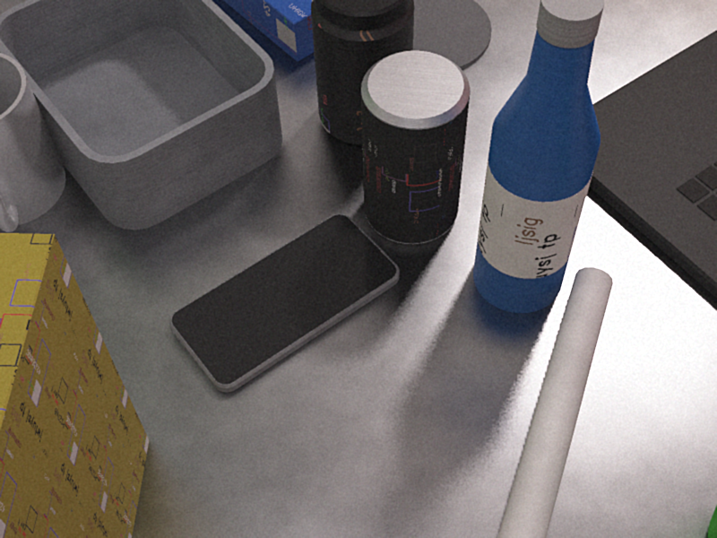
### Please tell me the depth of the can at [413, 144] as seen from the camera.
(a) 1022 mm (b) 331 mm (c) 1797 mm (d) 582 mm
(d) 582 mm

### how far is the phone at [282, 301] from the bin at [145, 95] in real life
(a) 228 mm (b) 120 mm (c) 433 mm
(a) 228 mm

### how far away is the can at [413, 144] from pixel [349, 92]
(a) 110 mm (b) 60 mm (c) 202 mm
(a) 110 mm

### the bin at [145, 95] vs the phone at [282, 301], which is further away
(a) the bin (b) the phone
(a) the bin

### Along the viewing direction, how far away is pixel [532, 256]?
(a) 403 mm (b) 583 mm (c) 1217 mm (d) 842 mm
(b) 583 mm

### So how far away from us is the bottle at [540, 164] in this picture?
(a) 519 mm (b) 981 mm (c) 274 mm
(a) 519 mm

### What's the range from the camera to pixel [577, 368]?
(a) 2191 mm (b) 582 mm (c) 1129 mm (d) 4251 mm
(b) 582 mm

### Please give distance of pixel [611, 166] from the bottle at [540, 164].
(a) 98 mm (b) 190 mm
(b) 190 mm

